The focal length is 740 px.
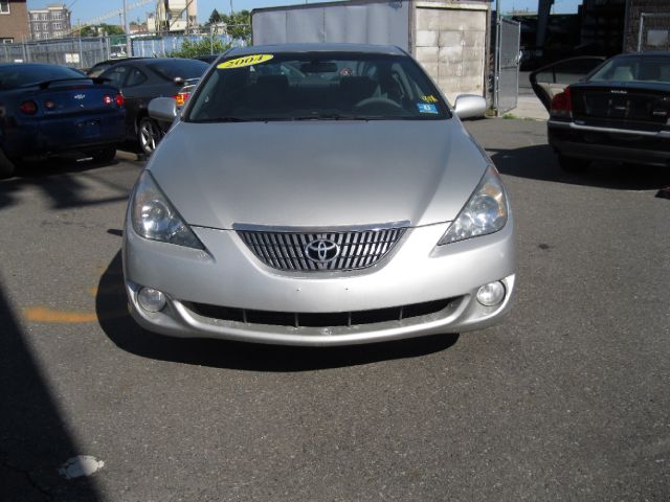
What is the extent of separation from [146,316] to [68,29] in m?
57.2

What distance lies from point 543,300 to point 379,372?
1498 mm

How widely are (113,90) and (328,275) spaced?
7.35 metres

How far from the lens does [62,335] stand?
13.7 ft

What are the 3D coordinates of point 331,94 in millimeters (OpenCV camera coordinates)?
(-23, -998, 4746)

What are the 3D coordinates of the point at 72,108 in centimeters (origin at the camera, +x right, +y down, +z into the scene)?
(-320, -175, 909)

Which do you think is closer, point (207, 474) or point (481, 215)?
point (207, 474)

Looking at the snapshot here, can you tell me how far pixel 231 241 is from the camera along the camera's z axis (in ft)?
10.7

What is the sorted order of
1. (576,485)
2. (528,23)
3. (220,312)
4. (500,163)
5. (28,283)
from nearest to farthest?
(576,485) → (220,312) → (28,283) → (500,163) → (528,23)

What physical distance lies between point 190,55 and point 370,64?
25754 mm

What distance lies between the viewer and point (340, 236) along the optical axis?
3248mm

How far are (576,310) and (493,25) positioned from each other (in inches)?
582

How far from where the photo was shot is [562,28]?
39156 mm

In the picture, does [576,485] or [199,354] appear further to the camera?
[199,354]

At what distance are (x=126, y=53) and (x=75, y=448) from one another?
27805mm

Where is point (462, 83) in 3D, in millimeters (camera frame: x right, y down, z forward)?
(2756, -3640, 16125)

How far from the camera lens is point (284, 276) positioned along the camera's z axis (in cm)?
319

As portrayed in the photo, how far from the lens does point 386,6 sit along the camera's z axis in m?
15.0

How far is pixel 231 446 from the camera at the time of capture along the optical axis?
3049 mm

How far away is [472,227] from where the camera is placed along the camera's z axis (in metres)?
3.46

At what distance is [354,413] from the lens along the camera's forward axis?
3.30 metres

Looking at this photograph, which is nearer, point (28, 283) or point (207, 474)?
point (207, 474)

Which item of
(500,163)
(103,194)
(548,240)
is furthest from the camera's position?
(500,163)
